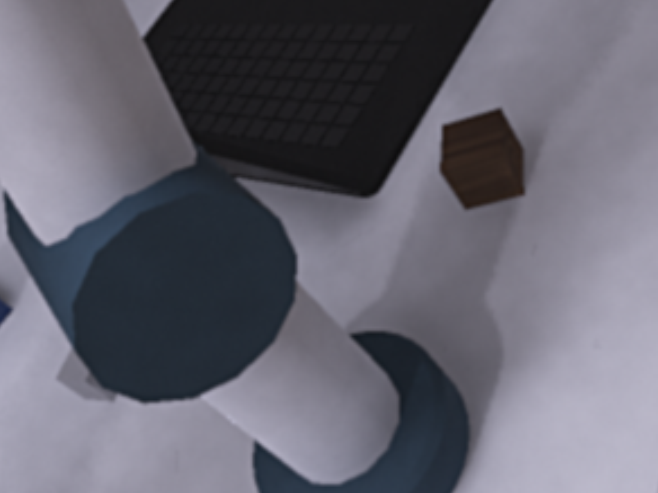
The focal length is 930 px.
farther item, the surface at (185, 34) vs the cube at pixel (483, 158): surface at (185, 34)
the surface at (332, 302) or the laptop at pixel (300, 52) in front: surface at (332, 302)
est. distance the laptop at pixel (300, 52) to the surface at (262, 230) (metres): 0.404
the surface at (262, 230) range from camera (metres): 0.316
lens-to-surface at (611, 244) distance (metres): 0.467
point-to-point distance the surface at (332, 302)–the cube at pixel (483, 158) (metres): 0.123
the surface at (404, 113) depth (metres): 0.594
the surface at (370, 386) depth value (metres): 0.412
